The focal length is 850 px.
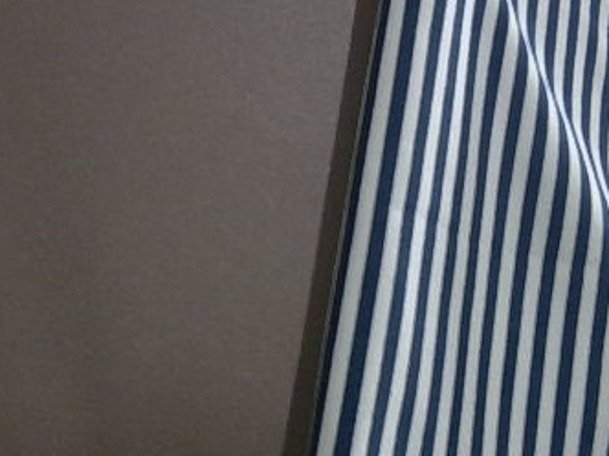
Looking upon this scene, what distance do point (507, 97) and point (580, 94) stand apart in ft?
0.088

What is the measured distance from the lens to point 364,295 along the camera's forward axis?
166 mm

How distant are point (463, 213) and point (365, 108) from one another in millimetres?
30

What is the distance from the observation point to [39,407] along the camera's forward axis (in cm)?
14.2

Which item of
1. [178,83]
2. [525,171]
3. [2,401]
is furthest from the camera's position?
[525,171]

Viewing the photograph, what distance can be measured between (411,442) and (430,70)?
0.254 feet

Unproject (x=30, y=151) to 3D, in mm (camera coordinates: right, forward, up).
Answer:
(-47, 149, 13)

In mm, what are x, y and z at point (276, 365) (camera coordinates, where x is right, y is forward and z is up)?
(-5, 160, -26)

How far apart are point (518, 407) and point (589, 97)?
78 mm

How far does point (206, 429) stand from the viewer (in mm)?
152

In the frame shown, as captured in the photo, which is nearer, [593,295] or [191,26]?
[191,26]

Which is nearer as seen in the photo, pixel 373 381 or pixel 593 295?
pixel 373 381

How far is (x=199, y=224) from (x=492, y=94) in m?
0.072

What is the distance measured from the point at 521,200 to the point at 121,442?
9.7cm

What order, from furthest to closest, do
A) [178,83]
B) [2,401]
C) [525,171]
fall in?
[525,171]
[178,83]
[2,401]

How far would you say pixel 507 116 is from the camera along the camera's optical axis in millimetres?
185

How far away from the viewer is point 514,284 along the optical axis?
18.0 cm

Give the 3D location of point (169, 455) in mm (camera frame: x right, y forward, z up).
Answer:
(-23, 149, -40)

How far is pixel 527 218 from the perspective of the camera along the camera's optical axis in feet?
0.603

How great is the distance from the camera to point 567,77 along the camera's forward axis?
0.201 m

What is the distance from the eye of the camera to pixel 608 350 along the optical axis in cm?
18.5

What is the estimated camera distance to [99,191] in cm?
15.3

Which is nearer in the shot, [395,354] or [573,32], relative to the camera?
[395,354]
